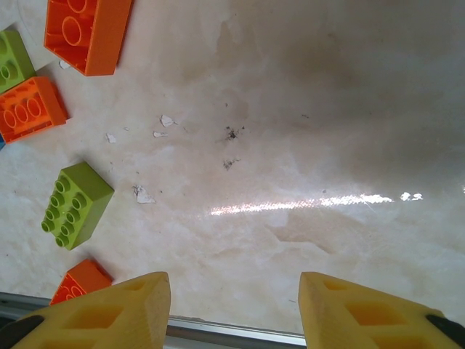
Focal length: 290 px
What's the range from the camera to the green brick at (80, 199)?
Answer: about 0.185 m
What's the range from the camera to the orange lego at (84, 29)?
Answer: about 0.139 m
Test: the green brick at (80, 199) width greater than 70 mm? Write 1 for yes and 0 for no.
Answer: 0
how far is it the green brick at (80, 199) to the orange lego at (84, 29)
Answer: about 0.102 m
